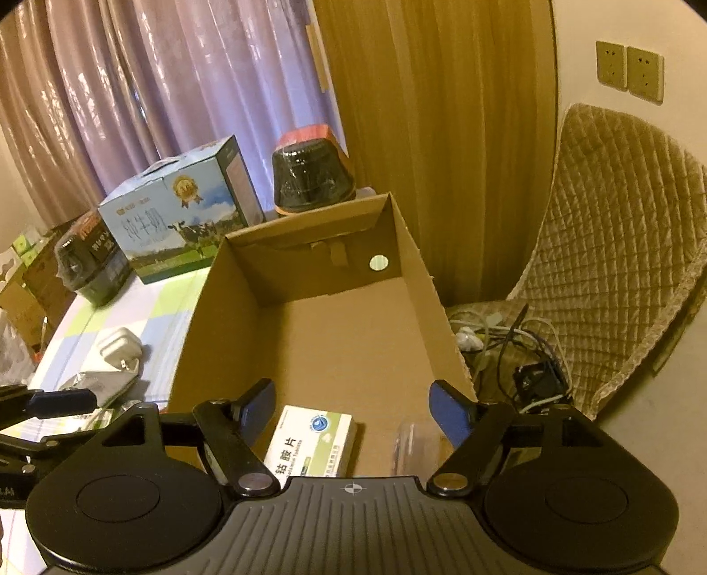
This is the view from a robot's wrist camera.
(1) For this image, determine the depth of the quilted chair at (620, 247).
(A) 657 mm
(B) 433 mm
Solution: B
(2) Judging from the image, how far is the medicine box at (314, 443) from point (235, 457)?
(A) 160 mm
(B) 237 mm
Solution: B
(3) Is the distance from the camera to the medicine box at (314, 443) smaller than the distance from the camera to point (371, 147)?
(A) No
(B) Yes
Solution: B
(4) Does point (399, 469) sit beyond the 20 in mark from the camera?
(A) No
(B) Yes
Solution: A
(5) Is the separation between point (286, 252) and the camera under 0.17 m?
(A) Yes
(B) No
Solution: B
